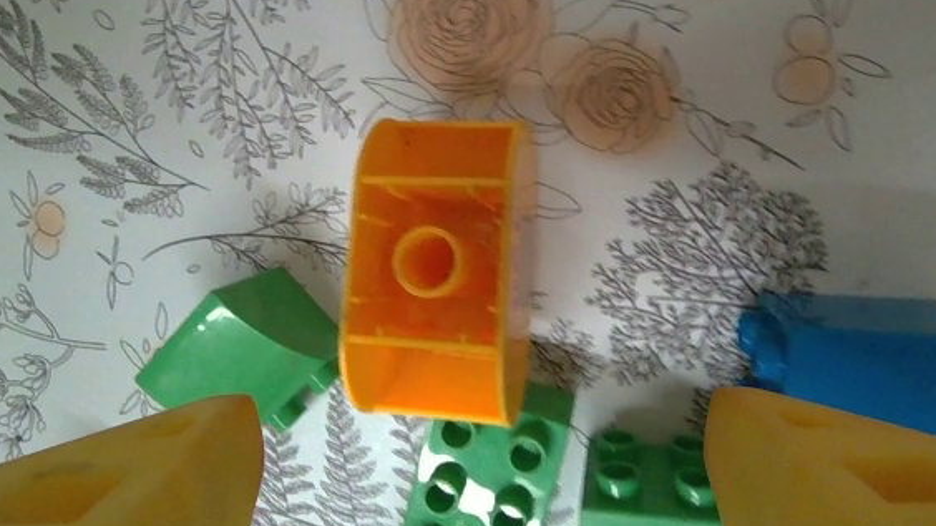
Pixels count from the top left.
[request] Were the blue brick @ (878,367) exchanged with an item placed at the very middle of the picture, in which direction, left or right, would the blue brick @ (878,367) be carried? Return JSON.
[reply] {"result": "left"}
[request] Rotate the picture 90 degrees clockwise. Does the studded green brick @ (488,516) end up above or below the blue brick @ (878,367)? Return JSON.
[reply] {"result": "above"}
